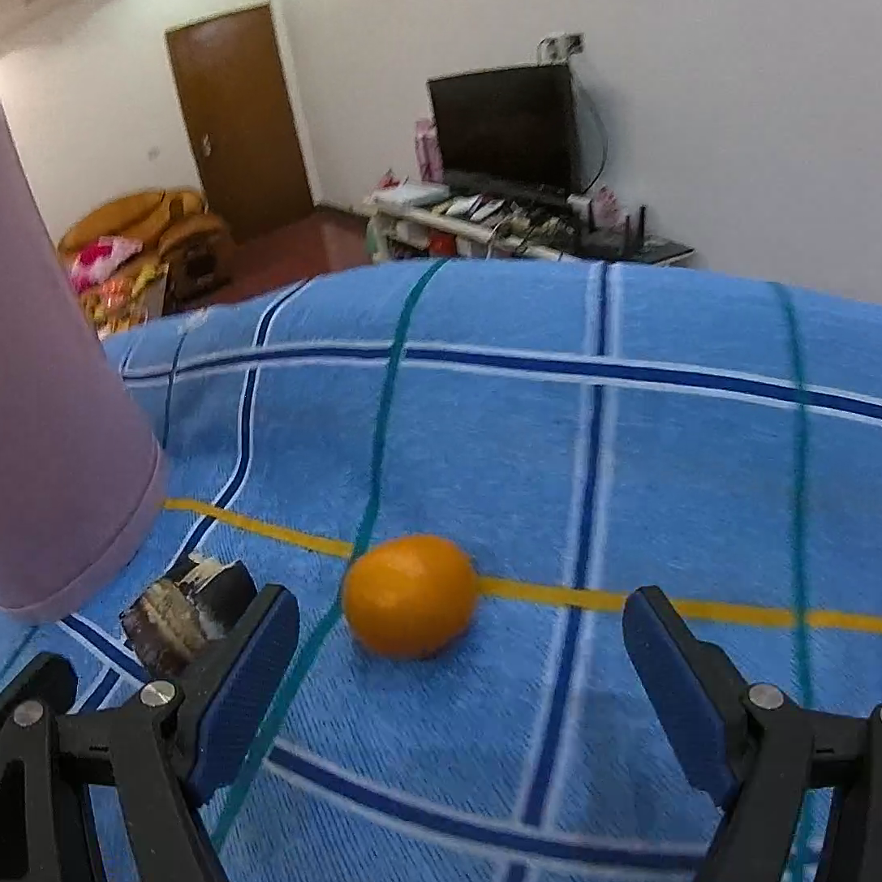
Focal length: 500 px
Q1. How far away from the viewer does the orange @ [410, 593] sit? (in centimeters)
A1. 13.4 centimeters.

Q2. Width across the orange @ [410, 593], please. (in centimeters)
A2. About 4.0 centimeters, judging by the image.

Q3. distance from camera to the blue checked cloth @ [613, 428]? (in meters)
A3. It's 0.166 meters away.

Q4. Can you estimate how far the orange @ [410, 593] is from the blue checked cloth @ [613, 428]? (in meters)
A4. Approximately 0.088 meters.

